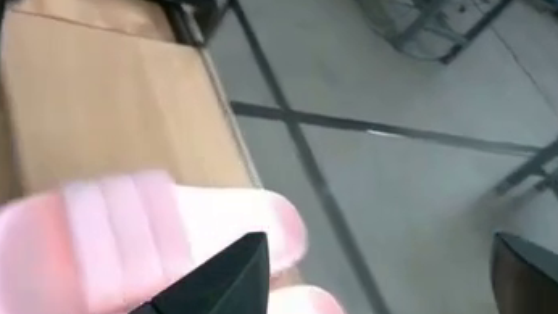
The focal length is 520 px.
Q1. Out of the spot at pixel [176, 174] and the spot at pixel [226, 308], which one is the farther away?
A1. The spot at pixel [176, 174]

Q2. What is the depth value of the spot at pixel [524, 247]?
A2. 9 cm

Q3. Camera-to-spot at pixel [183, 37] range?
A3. 65 cm

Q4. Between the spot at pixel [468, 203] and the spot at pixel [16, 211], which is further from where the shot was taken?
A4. The spot at pixel [468, 203]

